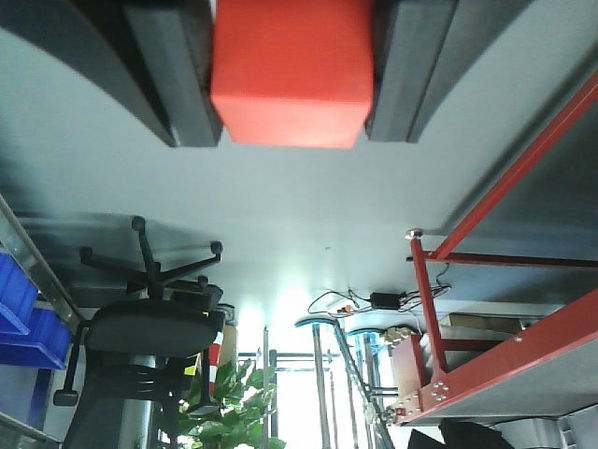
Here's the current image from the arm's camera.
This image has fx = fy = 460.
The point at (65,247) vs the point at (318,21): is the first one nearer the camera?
No
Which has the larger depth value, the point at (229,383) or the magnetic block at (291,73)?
The point at (229,383)
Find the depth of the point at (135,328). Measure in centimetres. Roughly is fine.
Approx. 177 cm
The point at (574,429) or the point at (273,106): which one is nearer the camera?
The point at (273,106)
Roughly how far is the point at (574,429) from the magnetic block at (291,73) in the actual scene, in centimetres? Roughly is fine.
Approx. 242 cm
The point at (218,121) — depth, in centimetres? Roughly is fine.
Approx. 10 cm
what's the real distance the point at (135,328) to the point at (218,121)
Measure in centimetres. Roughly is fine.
Approx. 182 cm
